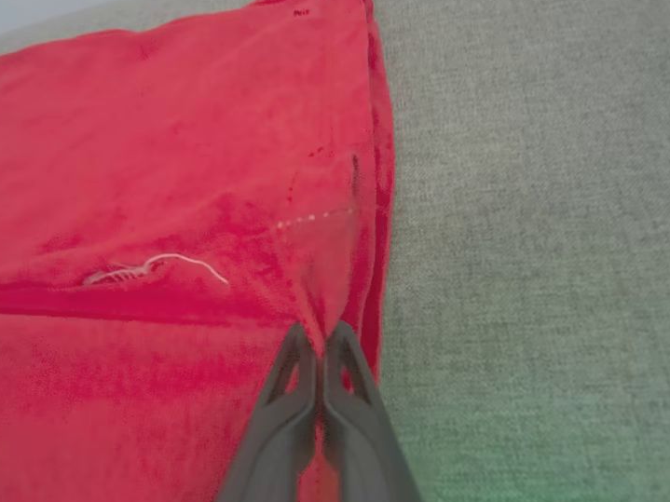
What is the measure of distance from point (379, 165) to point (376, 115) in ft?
0.074

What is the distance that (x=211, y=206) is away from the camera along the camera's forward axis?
146 mm

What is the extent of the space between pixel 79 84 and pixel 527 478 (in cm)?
22.6

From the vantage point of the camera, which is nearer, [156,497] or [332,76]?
[156,497]

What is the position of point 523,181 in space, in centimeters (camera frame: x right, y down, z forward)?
(5.9, -2.2, 14.7)

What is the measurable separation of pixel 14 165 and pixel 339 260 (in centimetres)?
15.1

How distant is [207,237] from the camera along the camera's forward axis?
141 millimetres

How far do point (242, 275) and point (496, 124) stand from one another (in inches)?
3.93

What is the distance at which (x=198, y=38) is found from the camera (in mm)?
204

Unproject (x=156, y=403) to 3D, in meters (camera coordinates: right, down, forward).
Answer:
(-0.050, 0.043, 0.125)

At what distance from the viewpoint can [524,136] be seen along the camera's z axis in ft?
0.510

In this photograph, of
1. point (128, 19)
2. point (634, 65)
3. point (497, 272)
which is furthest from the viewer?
point (128, 19)

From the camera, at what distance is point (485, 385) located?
120 millimetres

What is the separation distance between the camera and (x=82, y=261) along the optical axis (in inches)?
5.73

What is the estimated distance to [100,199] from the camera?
0.163m

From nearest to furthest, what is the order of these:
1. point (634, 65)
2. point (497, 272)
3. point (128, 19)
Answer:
point (497, 272), point (634, 65), point (128, 19)

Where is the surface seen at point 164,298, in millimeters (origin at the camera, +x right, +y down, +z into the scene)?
(-52, 15, 137)

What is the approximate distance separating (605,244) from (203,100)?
15.0 cm

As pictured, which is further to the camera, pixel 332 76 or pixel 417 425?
pixel 332 76

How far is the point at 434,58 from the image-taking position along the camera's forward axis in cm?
18.0

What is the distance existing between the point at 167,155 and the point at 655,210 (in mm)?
162

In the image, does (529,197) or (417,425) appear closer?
(417,425)

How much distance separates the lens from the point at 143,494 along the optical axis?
0.114 m
